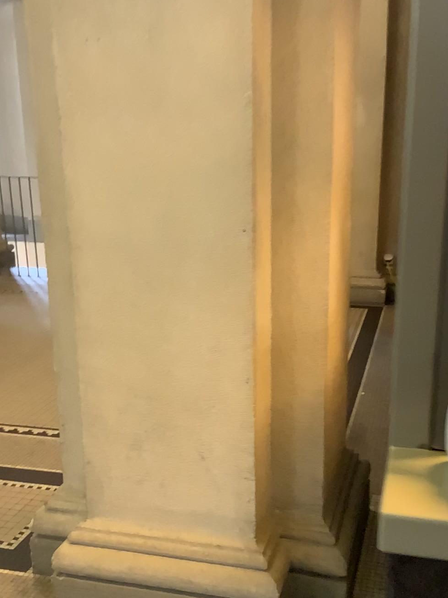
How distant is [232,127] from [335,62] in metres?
0.35

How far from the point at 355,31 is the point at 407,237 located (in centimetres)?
117

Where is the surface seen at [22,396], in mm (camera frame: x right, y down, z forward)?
(-1138, 550, 4184)

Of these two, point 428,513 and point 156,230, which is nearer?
point 428,513

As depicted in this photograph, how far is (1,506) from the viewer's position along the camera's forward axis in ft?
9.64

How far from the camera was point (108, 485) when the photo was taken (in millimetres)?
2251

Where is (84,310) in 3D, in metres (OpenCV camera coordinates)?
(-0.40, 0.03, 2.11)

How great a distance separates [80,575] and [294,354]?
94 centimetres

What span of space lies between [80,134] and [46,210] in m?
0.35

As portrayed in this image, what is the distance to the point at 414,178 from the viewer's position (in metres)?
1.00

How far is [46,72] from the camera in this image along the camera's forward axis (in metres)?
2.14

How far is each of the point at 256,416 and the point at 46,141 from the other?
40.6 inches

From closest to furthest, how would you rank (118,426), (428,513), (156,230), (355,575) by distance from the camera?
(428,513) → (156,230) → (118,426) → (355,575)

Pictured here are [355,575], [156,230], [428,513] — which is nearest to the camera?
[428,513]

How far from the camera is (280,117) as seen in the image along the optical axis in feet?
6.60

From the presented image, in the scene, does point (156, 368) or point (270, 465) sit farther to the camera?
point (270, 465)

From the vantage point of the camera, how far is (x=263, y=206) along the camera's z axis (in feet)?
6.69

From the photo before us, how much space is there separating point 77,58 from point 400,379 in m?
1.31

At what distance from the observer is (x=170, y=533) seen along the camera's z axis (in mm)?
2199

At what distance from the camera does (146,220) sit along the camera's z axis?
2.01m

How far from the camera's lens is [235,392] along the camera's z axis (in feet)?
6.71

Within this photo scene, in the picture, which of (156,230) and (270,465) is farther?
(270,465)

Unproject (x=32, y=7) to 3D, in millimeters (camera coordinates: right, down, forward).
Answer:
(-549, -837, 2178)
